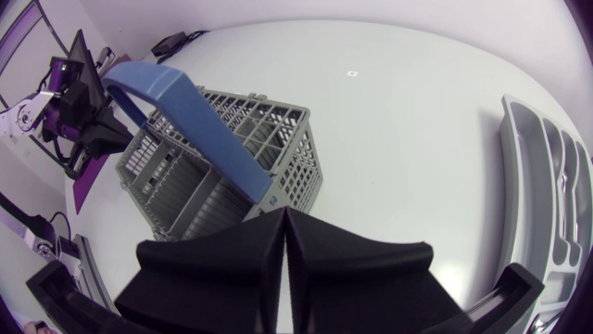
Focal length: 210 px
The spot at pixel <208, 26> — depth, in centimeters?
Roughly 78.5 cm.

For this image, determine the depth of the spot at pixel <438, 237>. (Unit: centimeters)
It's about 17.7 cm away.

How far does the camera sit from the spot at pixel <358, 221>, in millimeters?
Maybe 219 mm.

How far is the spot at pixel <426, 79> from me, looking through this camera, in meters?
The depth is 0.302 m.

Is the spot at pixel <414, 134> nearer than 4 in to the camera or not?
Nope.

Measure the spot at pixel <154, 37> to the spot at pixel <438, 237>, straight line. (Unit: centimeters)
It comes to 163.1 cm.

